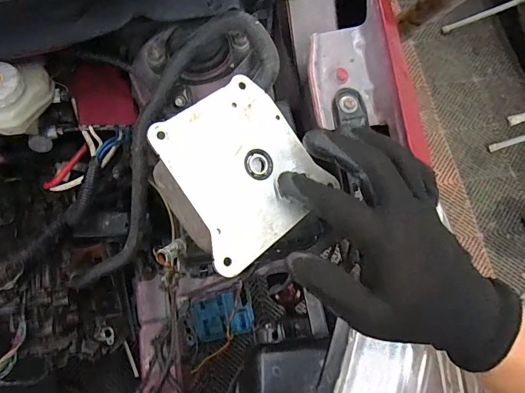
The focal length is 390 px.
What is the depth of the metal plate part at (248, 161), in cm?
30.6
